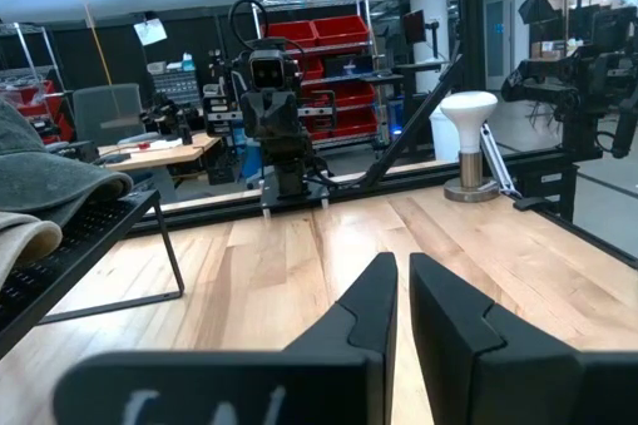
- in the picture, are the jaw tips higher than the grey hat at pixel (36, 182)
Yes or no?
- no
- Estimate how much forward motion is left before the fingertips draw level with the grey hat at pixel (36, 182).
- 23.0 cm
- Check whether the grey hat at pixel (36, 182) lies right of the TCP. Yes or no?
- no
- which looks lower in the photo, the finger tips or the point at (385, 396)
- the point at (385, 396)
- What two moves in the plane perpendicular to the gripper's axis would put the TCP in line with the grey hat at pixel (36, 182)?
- left 29.3 cm / down 4.4 cm
